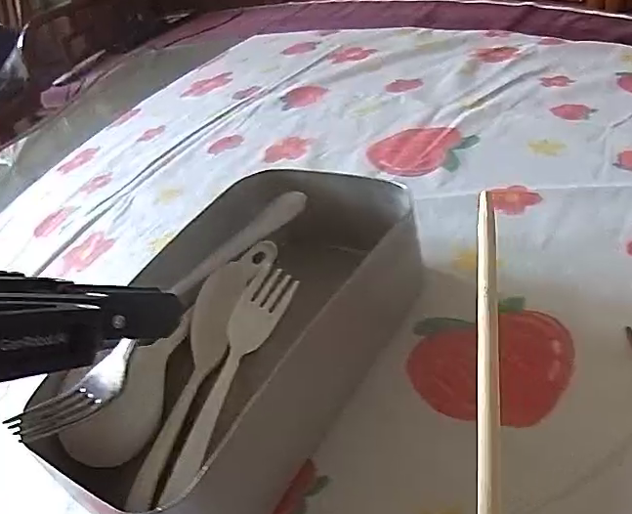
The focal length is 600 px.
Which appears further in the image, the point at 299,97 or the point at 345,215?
the point at 299,97

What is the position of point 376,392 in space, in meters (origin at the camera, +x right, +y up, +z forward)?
(0.028, -0.063, 0.276)

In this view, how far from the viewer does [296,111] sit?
1.905 ft

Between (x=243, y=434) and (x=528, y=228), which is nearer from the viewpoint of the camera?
(x=243, y=434)

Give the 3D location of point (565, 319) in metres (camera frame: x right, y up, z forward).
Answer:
(0.124, -0.029, 0.282)

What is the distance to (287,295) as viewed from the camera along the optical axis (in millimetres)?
324

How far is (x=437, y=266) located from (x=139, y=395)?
0.176 meters

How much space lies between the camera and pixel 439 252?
1.146ft

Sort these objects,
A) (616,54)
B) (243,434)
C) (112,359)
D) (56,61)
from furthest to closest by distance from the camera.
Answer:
1. (56,61)
2. (616,54)
3. (112,359)
4. (243,434)

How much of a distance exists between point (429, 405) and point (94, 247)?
33.4cm

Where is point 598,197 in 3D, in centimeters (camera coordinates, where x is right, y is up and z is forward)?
(17.7, 4.5, 36.0)

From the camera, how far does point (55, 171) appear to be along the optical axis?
67.9 cm

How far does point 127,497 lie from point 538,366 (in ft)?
0.677

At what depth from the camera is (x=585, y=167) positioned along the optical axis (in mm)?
392

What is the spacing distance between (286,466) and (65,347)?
116 millimetres

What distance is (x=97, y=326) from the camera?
0.601 ft

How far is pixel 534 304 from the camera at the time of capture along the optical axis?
29.6 centimetres

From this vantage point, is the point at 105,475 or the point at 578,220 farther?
the point at 578,220

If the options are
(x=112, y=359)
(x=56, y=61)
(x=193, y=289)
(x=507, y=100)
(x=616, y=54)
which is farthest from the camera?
(x=56, y=61)

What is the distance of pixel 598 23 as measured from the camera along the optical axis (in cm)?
100.4

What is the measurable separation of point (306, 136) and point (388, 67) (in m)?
0.161

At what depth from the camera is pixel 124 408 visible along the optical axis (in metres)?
0.282

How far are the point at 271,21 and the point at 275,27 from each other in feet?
0.332
